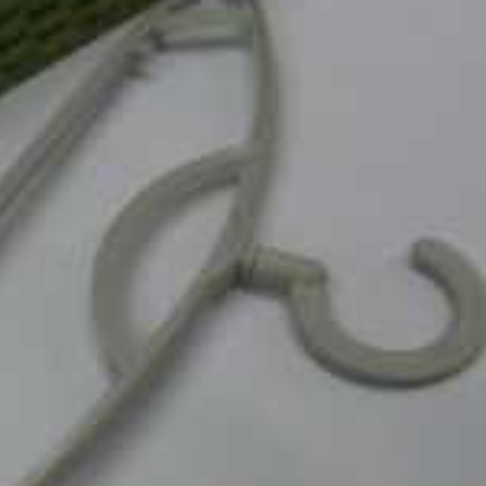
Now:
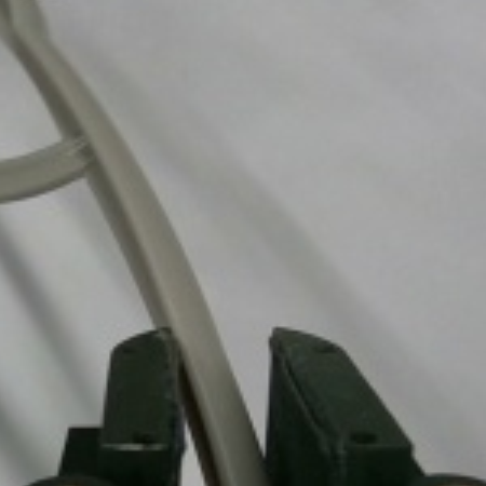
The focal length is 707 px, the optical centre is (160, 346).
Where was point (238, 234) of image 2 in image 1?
out of view
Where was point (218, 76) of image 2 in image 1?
[188, 380]
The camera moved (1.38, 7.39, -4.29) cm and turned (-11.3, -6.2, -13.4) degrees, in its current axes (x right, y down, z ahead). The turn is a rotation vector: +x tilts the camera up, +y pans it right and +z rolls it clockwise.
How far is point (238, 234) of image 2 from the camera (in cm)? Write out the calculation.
Match in image 1: out of view, so can't triangulate
Depth ≈ 23.1 cm
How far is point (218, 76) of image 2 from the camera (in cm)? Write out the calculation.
Match in image 1: (188, 380)
Lens distortion: small
Without the rotation = (188, 380) rotated by (11.3, 6.2, 13.4) degrees = (273, 255)
Shift in y = 255 − 76 = 179 px
Pixels from centre = 255 − 346 = -91 px
Depth = (focal length × move down − pixels from centre × move ahead) ÷ shift = (707 × 7.39 − (-91) × (-4.29)) ÷ 179 = (5224.73 − 390.39) ÷ 179 = 4834.34 ÷ 179 = 27.0 cm
